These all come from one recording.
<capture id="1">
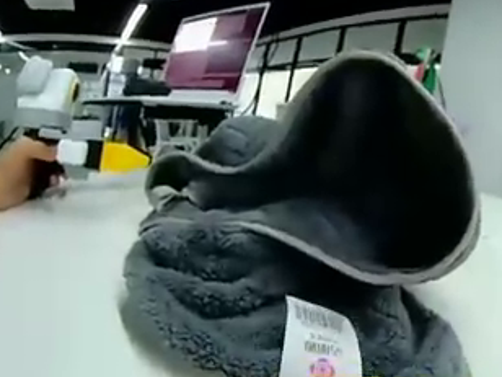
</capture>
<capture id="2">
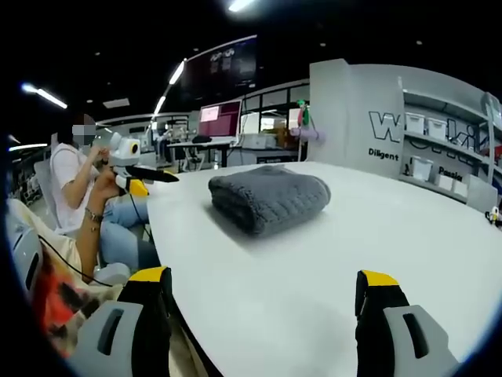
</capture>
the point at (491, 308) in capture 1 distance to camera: 17.5 centimetres
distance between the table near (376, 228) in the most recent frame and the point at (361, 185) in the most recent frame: 40.1 centimetres
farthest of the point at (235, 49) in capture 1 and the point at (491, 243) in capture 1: the point at (235, 49) in capture 1
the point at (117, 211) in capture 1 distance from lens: 33.4 centimetres
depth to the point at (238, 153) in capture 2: 251.5 centimetres
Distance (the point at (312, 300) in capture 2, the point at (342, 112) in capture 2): 292.1 centimetres
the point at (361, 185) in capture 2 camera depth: 59.4 centimetres
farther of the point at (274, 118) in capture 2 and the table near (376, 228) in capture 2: the point at (274, 118) in capture 2
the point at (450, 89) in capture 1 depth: 235.2 centimetres
